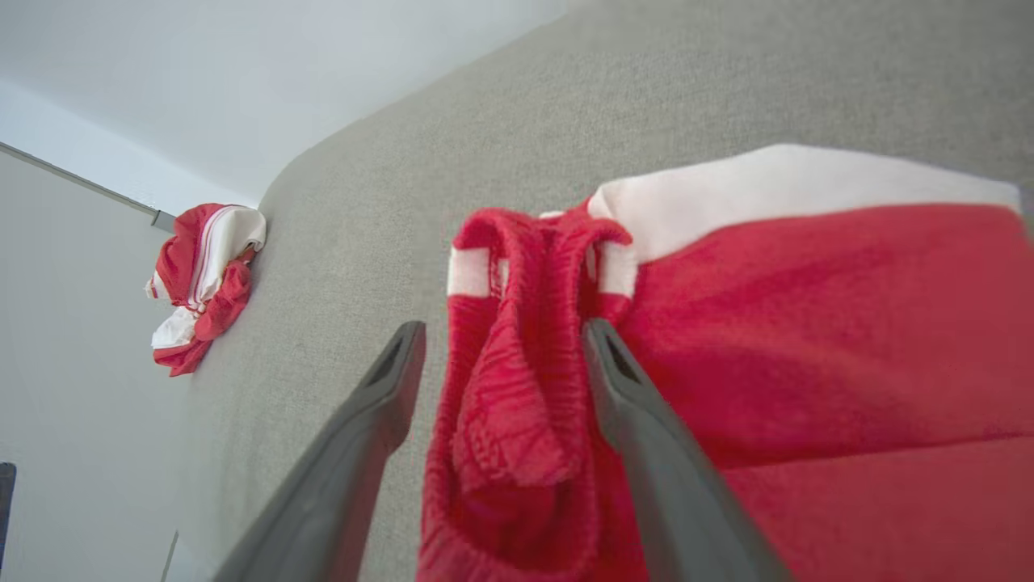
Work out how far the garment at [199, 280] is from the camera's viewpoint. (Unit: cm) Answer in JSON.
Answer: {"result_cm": 41.4}
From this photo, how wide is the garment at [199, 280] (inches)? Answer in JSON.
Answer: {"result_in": 3.8}
